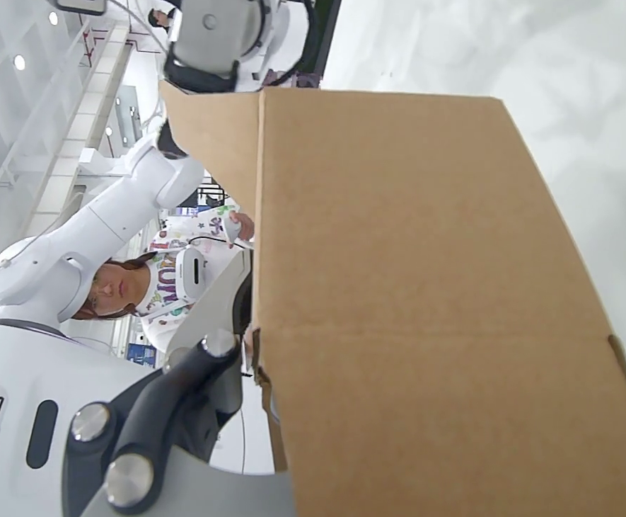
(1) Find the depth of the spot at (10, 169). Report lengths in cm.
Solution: 466.9 cm.
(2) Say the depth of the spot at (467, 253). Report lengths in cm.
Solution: 8.0 cm.
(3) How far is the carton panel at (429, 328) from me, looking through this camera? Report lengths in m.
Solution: 0.070 m.
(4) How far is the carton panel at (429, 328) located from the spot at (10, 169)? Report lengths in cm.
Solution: 683.0 cm.
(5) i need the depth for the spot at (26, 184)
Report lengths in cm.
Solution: 484.2 cm.
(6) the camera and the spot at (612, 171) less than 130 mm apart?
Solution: Nope.
